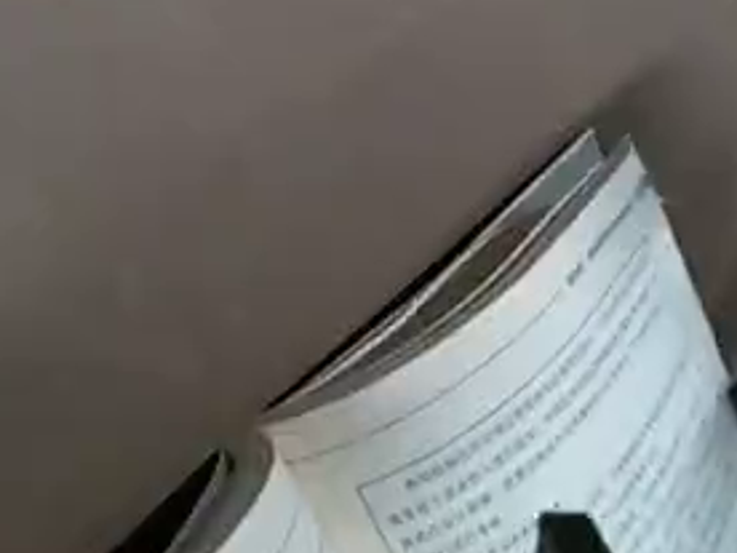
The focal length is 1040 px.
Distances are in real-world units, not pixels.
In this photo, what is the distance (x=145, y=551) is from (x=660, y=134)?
24.5 cm

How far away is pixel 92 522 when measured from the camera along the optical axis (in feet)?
0.75

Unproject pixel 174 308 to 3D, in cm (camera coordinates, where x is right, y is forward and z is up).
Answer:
(-4.7, 24.7, -0.7)

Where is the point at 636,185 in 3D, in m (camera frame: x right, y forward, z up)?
(0.080, 0.315, 0.028)

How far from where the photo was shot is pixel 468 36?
323mm

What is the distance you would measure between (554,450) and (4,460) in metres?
0.14

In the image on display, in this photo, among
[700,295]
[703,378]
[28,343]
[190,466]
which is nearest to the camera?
[28,343]

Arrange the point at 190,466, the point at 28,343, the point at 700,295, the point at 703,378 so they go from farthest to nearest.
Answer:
the point at 700,295, the point at 703,378, the point at 190,466, the point at 28,343

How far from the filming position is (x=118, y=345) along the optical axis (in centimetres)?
23.7

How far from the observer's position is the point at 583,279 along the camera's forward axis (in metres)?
0.29

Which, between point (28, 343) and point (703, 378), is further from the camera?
point (703, 378)

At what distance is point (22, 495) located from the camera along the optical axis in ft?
0.72

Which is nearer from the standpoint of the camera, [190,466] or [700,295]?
[190,466]

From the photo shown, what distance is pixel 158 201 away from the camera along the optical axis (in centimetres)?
24.6

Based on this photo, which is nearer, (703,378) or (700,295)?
(703,378)

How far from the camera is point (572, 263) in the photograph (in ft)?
0.95

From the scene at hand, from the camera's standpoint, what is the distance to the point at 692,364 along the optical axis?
0.33 meters

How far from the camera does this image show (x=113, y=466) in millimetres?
234

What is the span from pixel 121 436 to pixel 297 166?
0.09 m

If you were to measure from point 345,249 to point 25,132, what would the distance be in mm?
95

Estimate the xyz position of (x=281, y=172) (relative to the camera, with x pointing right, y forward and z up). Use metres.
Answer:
(-0.023, 0.271, 0.028)

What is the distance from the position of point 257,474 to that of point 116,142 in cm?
8.3

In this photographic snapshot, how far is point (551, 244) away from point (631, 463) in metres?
0.07
